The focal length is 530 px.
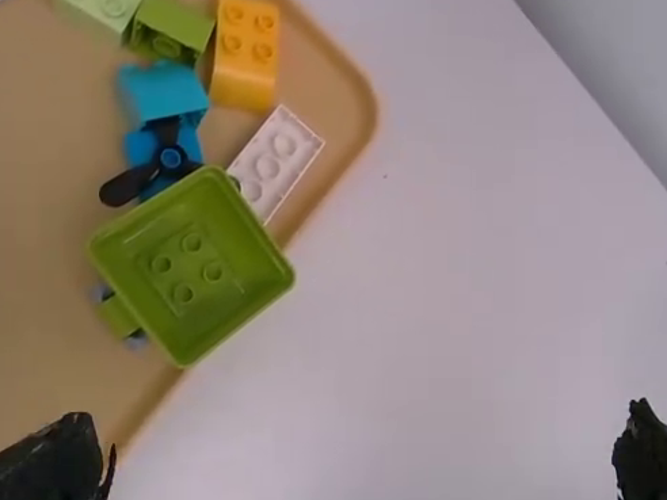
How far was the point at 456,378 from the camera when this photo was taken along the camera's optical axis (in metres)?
0.320

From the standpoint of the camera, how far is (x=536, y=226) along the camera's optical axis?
363mm

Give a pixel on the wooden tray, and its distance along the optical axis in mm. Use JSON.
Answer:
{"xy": [349, 67], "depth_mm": 309}

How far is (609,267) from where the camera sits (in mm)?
388

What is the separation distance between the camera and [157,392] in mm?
248

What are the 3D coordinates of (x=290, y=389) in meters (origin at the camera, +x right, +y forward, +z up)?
(-0.022, 0.277, -0.073)

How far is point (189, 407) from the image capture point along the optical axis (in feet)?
0.841

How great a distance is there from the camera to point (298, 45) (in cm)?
30.4

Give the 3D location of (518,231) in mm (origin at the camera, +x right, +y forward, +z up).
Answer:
(126, 356, 13)

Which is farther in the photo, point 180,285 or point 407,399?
point 407,399

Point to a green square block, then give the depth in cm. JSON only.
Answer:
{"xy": [189, 270], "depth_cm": 24.1}

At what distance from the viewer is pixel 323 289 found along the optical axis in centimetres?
29.3

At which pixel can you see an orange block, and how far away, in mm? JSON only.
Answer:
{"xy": [244, 53], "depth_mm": 271}

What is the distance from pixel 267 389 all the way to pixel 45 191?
141 millimetres

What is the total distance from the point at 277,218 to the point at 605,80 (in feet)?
0.985

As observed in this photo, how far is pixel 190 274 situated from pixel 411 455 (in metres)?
0.164

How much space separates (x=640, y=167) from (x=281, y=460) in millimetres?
361

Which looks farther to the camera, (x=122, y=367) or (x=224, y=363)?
(x=224, y=363)

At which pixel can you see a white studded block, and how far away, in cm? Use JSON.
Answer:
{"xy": [274, 165], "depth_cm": 27.9}

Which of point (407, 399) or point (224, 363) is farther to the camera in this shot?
point (407, 399)

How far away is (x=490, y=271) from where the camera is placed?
342 millimetres
